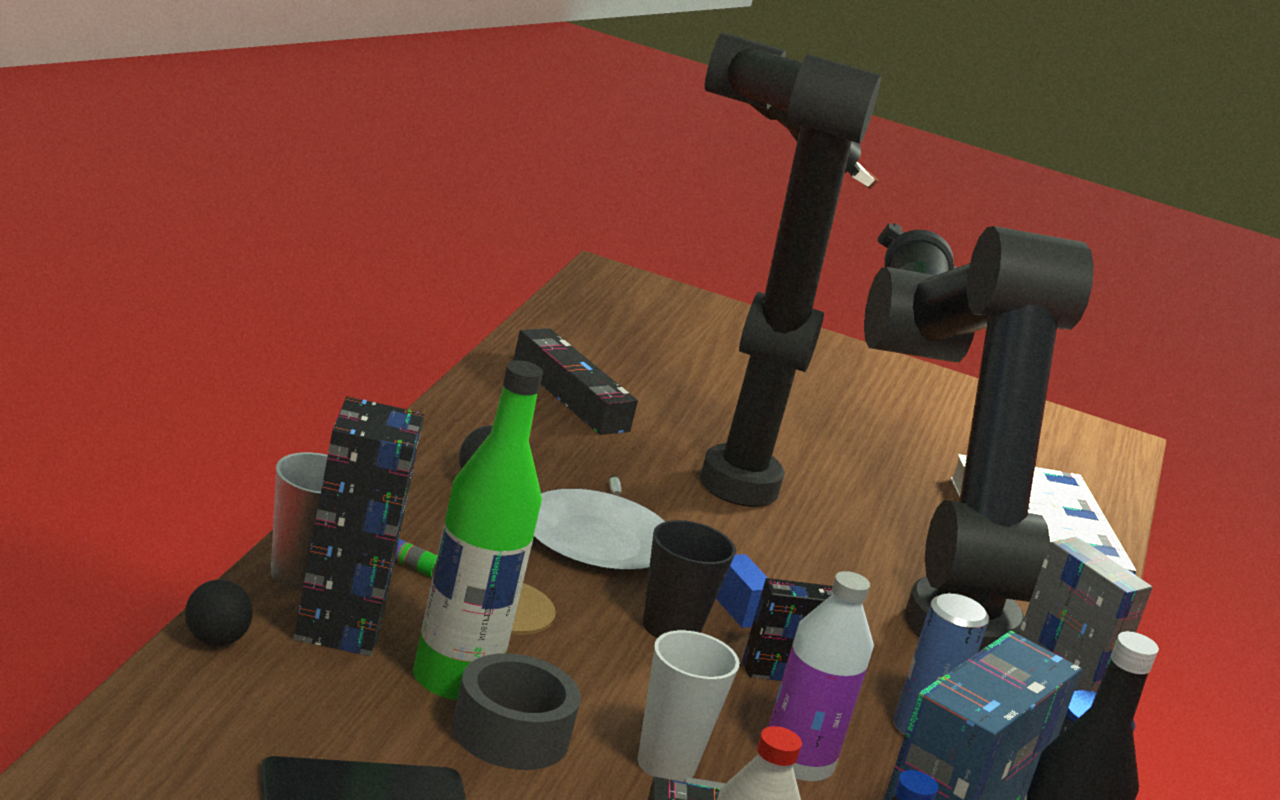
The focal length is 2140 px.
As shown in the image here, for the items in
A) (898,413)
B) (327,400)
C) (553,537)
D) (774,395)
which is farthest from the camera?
(327,400)

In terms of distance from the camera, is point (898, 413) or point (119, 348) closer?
point (898, 413)

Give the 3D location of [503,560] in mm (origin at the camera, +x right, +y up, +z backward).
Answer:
(-114, -134, -1788)

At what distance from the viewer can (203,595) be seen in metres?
1.807

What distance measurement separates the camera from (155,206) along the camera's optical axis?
4.570 m

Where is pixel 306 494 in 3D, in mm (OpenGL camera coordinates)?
(-294, -83, -1892)

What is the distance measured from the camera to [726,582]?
208.8cm

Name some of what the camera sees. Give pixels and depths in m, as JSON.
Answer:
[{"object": "plate", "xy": [597, 528], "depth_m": 2.173}, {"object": "cup", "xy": [684, 575], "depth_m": 1.968}]

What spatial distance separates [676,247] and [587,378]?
105.62 inches

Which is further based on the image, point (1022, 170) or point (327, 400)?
point (1022, 170)

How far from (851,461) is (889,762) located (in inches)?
24.30

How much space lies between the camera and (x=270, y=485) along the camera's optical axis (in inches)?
140.99

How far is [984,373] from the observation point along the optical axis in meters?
2.108

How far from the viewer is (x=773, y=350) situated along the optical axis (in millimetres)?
2238

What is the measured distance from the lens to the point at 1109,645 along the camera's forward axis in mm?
1951

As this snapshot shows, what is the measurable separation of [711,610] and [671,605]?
0.341ft

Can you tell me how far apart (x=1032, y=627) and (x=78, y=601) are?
1636 mm

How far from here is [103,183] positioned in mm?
4621
